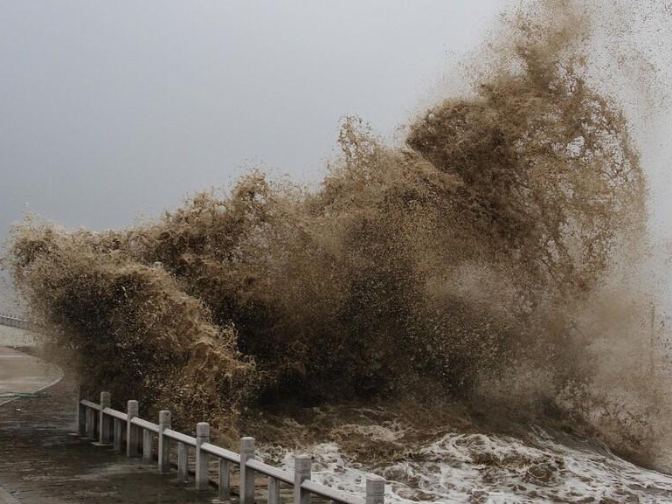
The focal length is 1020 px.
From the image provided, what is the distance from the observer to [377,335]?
22.1 m

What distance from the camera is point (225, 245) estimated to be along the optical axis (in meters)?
21.8

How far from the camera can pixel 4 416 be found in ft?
63.6

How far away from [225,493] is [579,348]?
13858 mm

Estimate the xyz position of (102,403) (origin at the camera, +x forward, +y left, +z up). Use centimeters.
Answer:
(1634, 376, -244)

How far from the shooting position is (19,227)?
18.1 meters

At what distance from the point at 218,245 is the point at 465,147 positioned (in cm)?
644

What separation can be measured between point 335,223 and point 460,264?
11.4 feet

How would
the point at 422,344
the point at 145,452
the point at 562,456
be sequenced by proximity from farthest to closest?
the point at 422,344
the point at 562,456
the point at 145,452

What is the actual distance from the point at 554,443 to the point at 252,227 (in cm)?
757

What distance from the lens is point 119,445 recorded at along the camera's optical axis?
15823mm

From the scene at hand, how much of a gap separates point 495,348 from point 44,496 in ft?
42.6

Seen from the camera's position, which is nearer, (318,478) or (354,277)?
(318,478)

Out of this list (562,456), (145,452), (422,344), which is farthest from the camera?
(422,344)

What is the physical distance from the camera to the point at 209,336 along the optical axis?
59.0ft

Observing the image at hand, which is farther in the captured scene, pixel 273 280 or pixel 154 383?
pixel 273 280

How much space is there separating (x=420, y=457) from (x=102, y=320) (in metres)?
5.94

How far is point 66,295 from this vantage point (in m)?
17.2

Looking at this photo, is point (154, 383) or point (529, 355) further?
point (529, 355)

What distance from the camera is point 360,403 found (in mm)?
21793

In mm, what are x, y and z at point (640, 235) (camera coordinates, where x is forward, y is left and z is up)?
(24293, -7091, 397)

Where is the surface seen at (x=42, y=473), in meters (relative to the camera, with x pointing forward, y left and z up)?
(13.75, 3.99, -3.02)

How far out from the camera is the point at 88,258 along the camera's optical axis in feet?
57.3
